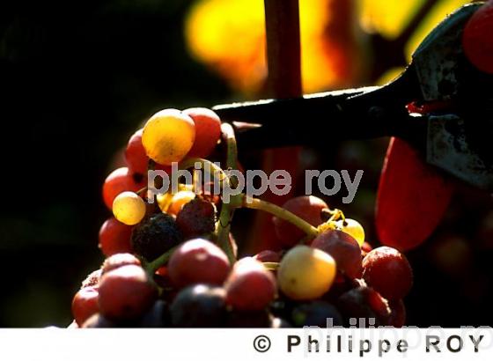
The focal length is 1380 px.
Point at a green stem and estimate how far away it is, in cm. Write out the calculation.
Pixel: (228, 206)
Edges: (230, 125), (230, 262)
Size in pixels = 262 - 125 = 137 px
True size ~ 3.5 cm
Distance = focal length * true size / size in pixels = 1380 * 3.5 / 137 = 35.3 cm
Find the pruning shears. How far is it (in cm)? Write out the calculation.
Pixel: (390, 112)
Edges: (224, 120), (490, 101)
Size in pixels = sqrt((490 - 224)**2 + (120 - 101)**2) = 267 px
True size ~ 7.5 cm
Distance = focal length * true size / size in pixels = 1380 * 7.5 / 267 = 38.8 cm
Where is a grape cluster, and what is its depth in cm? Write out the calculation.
Pixel: (204, 251)
Edges: (106, 222), (408, 291)
Size in pixels = sqrt((408 - 106)**2 + (291 - 222)**2) = 310 px
True size ~ 7.6 cm
Distance = focal length * true size / size in pixels = 1380 * 7.6 / 310 = 33.8 cm
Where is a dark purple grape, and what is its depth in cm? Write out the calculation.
Pixel: (199, 307)
Edges: (170, 312), (224, 303)
Size in pixels = sqrt((224 - 170)**2 + (312 - 303)**2) = 55 px
True size ~ 1.2 cm
Distance = focal length * true size / size in pixels = 1380 * 1.2 / 55 = 30.1 cm
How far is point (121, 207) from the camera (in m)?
0.366
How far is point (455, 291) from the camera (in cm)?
47.0
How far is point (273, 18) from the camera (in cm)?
42.1
